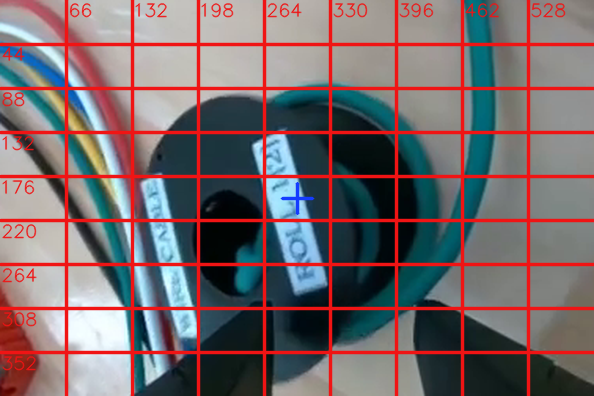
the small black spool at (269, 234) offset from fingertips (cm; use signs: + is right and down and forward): (-1.7, -1.4, +1.2)
